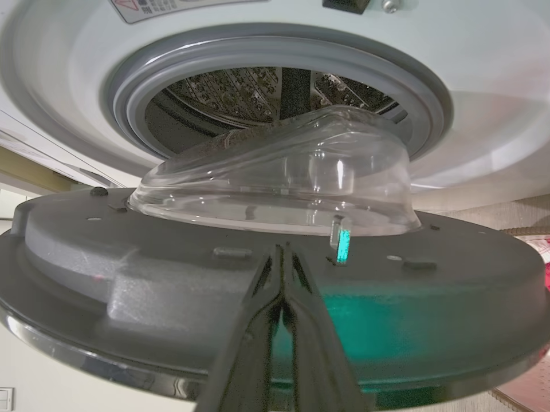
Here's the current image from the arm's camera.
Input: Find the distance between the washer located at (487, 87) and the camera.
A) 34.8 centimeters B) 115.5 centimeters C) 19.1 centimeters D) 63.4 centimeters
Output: C
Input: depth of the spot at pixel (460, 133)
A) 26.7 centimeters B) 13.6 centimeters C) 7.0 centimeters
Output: A
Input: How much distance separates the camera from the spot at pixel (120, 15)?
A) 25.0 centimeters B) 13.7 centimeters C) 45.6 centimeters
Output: B
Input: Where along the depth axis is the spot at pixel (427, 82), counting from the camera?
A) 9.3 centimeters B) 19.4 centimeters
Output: B
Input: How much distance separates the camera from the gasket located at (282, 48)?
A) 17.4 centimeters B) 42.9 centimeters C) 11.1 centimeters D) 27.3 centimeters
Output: A
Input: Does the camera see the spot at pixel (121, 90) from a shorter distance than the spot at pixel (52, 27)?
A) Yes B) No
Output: B
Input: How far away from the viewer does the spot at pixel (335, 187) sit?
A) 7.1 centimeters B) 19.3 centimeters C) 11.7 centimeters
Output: B
